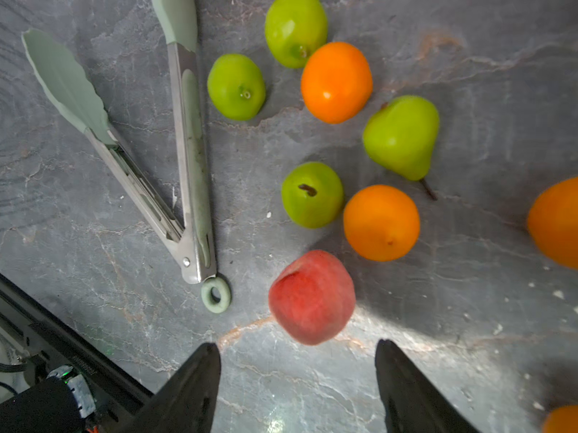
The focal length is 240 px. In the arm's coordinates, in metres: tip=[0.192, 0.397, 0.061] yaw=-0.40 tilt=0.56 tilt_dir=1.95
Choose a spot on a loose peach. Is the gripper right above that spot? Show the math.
Loose peach: pixel (312, 296)
Where the gripper would land: (312, 335)
Offset right in the picture ≈ 0.000 m
Offset up in the picture ≈ 0.017 m
Picture right, in the arm's axes = (cos(yaw), sin(yaw)) = (cos(-0.40), sin(-0.40)) = (0.921, -0.389)
Picture up, in the arm's axes = (-sin(yaw), cos(yaw)) = (0.389, 0.921)
Move = offset right * picture right + offset up * picture up = 0.000 * (0.921, -0.389) + 0.017 * (0.389, 0.921) = (0.007, 0.016) m
Target = tip + move = (0.192, 0.397) + (0.007, 0.016) = (0.199, 0.413) m
Distance to move = sqrt(0.007^2 + 0.016^2) = 0.017 m
Lined up (within 0.02 m)? 0.017 < 0.02, so yes
